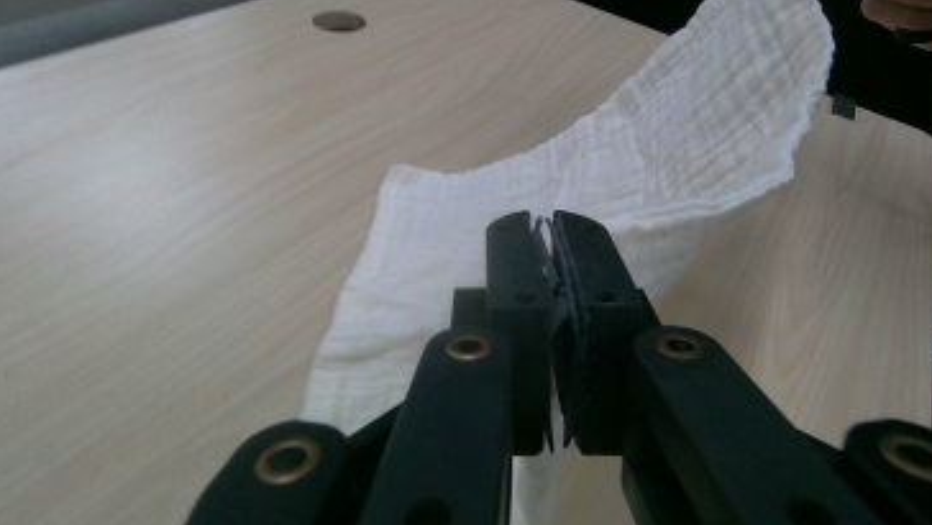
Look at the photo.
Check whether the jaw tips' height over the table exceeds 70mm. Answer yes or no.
yes
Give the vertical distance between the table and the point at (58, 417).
0mm
